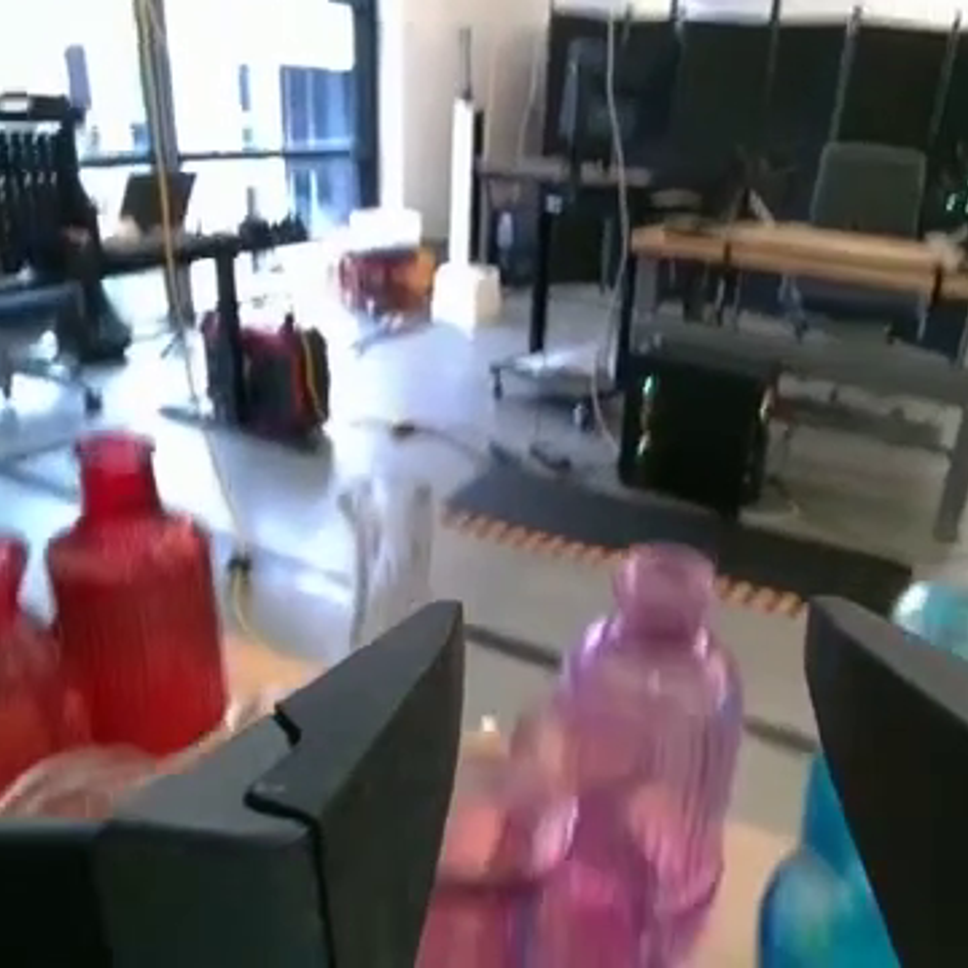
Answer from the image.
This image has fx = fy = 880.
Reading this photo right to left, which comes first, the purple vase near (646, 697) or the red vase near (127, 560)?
the purple vase
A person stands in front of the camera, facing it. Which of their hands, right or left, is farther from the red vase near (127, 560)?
left
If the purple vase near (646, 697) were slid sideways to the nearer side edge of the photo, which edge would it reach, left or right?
right
